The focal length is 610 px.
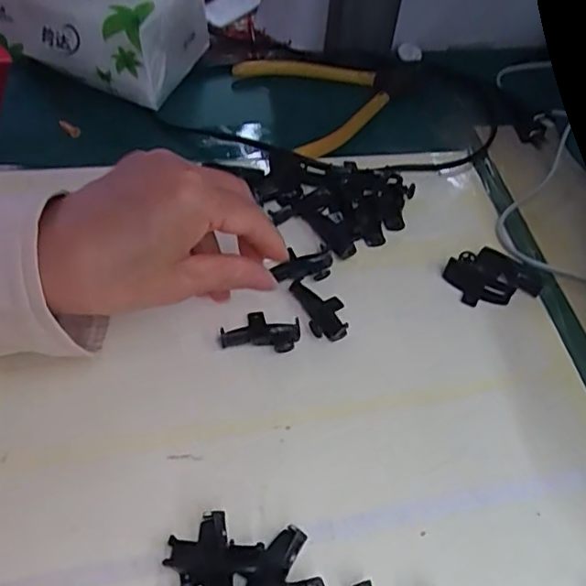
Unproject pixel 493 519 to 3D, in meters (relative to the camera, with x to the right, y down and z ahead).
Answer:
(0.092, 0.104, 0.279)

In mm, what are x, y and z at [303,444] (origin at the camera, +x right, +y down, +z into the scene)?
(5, 73, 293)

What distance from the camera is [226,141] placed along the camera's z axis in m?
0.422

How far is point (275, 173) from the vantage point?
398 mm

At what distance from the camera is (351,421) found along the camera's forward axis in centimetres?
30.3

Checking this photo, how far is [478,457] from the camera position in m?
0.297

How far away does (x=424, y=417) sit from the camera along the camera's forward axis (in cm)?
31.0

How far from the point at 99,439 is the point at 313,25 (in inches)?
14.83

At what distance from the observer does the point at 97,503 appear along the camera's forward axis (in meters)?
0.268

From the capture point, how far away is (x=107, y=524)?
262mm

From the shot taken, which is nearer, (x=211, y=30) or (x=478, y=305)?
(x=478, y=305)

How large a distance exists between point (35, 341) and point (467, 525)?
209 millimetres

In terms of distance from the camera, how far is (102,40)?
399mm

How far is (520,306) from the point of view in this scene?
35.5 cm

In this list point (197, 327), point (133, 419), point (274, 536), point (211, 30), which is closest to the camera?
point (274, 536)

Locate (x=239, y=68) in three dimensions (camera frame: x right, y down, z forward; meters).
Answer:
(-0.042, -0.176, 0.476)

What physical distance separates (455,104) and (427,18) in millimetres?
77

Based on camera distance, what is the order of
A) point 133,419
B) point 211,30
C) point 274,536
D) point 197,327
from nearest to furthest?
1. point 274,536
2. point 133,419
3. point 197,327
4. point 211,30

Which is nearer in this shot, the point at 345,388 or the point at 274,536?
the point at 274,536

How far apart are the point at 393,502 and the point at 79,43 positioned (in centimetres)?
35.0

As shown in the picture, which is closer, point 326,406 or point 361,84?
point 326,406

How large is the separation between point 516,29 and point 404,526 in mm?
440

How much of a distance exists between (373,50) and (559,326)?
27.2 centimetres
